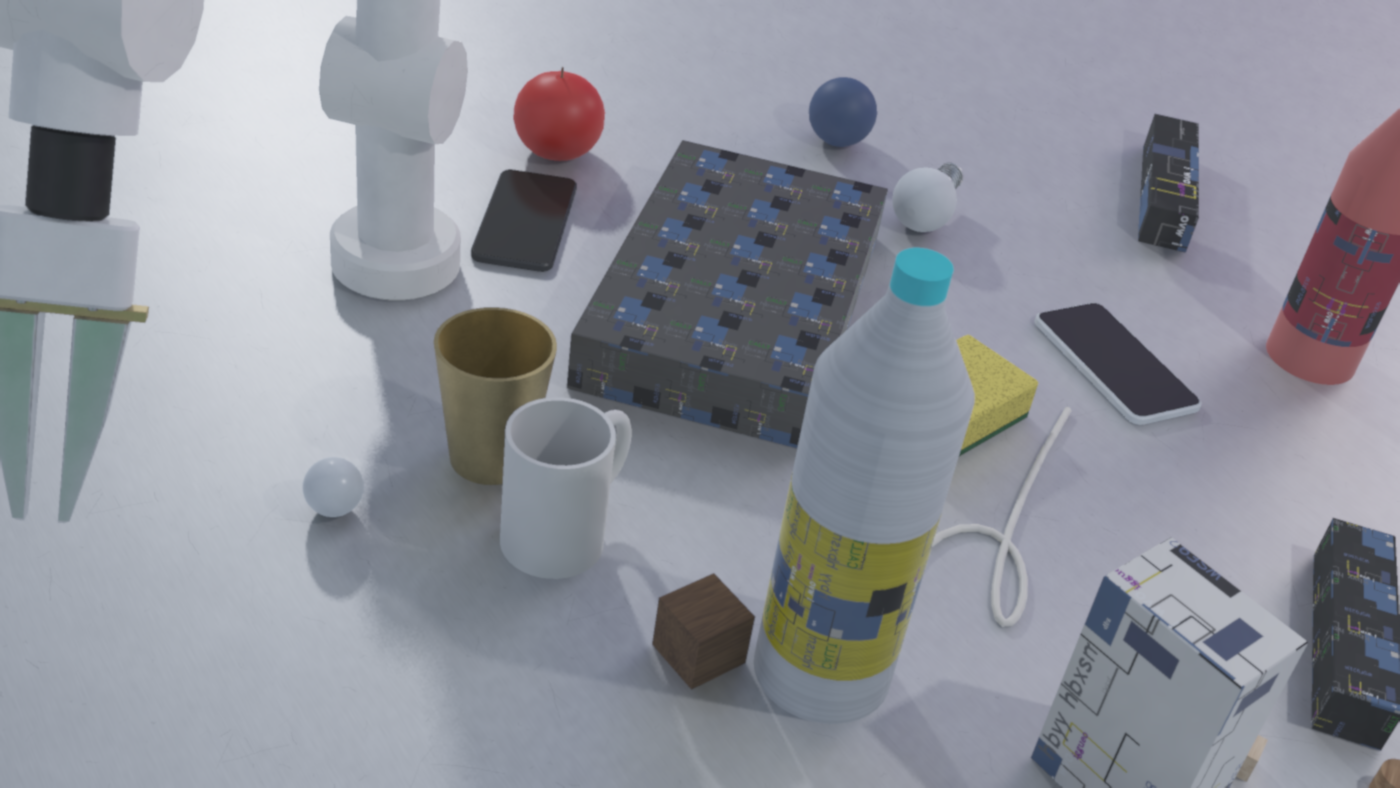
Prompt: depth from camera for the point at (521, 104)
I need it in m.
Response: 1.383 metres

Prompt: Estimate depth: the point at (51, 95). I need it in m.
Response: 0.746 metres

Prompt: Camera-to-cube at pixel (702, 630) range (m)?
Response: 0.931 metres

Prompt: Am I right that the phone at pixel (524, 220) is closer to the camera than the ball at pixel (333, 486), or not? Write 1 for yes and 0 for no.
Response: 0

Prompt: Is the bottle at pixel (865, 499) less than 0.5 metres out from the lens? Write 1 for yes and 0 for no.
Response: 0

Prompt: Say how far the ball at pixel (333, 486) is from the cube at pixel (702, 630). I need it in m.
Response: 0.265 metres

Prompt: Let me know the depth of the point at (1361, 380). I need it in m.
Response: 1.300 metres

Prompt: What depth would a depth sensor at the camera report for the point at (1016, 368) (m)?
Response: 1.192 metres

